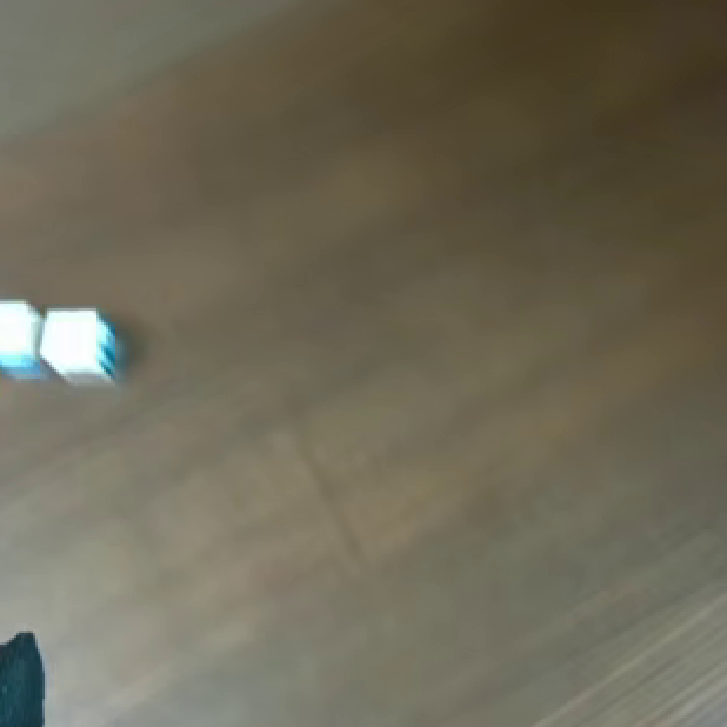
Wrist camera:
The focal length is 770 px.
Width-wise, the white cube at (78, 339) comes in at 4.4 cm.
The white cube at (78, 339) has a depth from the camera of 45.2 cm.
